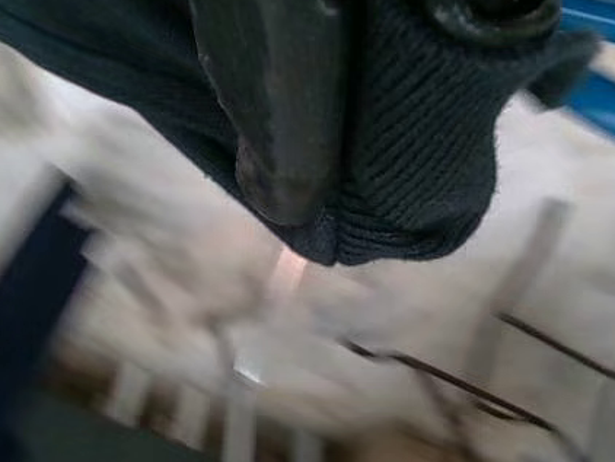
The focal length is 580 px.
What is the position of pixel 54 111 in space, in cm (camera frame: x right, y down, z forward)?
(-42.8, -20.2, 98.6)

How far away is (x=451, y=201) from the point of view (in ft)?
0.247

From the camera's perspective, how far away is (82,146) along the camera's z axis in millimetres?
1028

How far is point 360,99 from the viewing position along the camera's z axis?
0.218 feet

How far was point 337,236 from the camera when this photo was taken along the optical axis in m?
0.085

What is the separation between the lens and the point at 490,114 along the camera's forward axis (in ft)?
0.215

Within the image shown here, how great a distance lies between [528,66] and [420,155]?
15 mm

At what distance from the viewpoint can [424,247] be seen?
0.281 ft

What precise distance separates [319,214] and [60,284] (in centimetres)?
89.2

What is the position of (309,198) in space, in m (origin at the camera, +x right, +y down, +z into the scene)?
(0.000, -0.004, 0.076)

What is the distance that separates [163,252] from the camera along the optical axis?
3.944 ft

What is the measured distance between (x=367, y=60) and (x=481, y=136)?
1.6cm

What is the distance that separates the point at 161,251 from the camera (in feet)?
3.935

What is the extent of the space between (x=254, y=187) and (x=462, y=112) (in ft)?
0.093

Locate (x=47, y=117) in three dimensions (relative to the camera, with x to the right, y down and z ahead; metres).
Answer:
(-0.444, -0.193, 0.993)

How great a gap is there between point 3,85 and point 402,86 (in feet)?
3.453

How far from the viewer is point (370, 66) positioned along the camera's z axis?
0.219 feet
